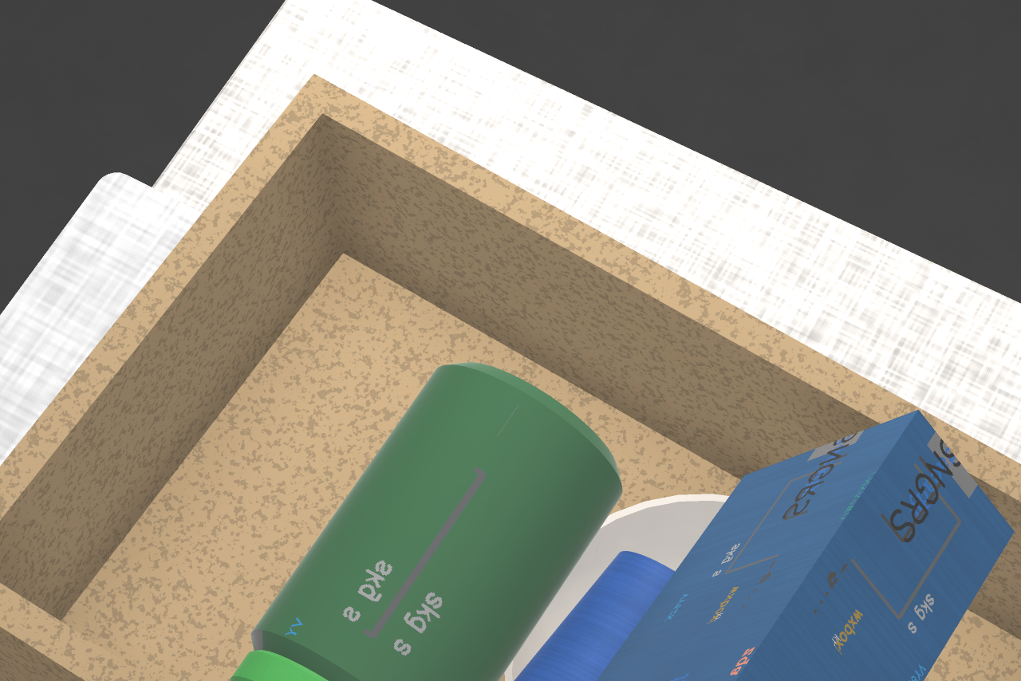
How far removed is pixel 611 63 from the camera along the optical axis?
236.4 centimetres

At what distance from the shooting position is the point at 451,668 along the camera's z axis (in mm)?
988

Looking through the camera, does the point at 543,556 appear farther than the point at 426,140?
No

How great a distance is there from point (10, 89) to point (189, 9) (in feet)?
0.549

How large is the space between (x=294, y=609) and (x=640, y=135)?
0.353 m

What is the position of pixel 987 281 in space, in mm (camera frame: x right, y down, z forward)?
(387, -48, 2262)

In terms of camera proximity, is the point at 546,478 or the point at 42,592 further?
the point at 42,592

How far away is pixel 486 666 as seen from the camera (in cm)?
100.1

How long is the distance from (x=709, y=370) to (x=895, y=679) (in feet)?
0.619

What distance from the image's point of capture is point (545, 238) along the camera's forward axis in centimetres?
110.0

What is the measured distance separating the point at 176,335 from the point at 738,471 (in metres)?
0.244

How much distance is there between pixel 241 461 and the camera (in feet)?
3.891

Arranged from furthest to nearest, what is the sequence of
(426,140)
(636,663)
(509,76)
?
(509,76)
(426,140)
(636,663)

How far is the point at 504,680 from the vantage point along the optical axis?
1.139 m

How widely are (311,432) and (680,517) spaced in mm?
166

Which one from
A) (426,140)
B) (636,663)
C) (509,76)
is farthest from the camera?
(509,76)

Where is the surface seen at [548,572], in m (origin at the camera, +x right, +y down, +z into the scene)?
(0.014, 0.084, 1.013)

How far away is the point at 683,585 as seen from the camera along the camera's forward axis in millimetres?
1025

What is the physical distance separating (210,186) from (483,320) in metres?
0.146

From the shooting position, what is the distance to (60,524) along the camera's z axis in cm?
110.1

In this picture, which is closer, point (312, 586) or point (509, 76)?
point (312, 586)

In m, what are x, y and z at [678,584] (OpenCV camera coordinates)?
(0.062, 0.090, 1.029)

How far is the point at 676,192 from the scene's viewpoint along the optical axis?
4.086ft
